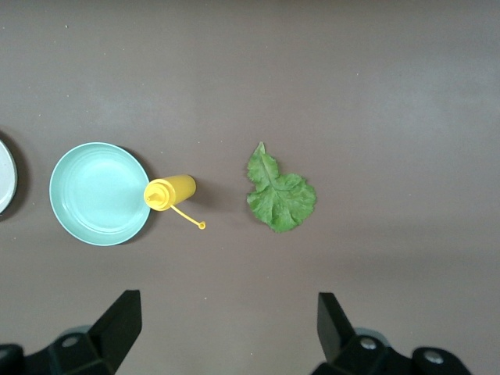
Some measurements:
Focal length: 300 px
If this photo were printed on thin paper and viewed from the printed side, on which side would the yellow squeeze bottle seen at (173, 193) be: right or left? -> left
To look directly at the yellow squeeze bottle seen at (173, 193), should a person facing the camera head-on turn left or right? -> right
